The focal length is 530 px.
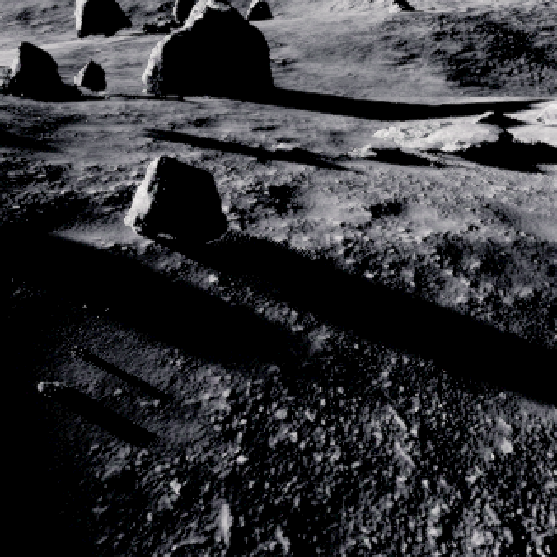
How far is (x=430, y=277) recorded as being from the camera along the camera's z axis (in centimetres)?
403

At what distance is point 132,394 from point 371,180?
447 cm

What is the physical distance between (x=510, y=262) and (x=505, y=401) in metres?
1.70

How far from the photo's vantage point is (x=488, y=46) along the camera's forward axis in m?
23.8

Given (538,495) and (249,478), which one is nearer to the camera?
(249,478)

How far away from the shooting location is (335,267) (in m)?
3.91

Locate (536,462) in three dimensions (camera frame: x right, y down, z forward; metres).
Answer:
(1.27, 0.93, 2.69)

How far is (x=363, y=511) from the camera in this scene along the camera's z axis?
7.33 feet

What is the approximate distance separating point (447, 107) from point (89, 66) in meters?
7.76

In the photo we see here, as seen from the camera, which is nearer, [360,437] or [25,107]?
[360,437]

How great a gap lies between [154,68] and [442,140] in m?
7.03

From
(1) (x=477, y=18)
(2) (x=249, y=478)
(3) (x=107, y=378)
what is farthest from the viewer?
(1) (x=477, y=18)

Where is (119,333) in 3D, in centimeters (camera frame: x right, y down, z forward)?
(-91, 32, 289)

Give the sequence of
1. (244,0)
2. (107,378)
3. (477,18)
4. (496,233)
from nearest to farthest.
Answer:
1. (107,378)
2. (496,233)
3. (477,18)
4. (244,0)

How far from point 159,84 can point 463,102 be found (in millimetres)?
7056

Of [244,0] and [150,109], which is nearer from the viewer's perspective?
[150,109]

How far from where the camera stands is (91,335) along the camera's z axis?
2.83 meters

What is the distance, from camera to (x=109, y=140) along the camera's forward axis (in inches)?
264

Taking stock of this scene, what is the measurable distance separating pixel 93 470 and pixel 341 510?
43.1 inches

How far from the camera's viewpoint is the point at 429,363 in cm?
319

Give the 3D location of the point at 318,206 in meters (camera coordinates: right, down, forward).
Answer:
(0.34, -0.62, 5.08)

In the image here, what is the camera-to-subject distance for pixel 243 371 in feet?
9.26

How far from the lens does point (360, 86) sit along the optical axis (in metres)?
16.0
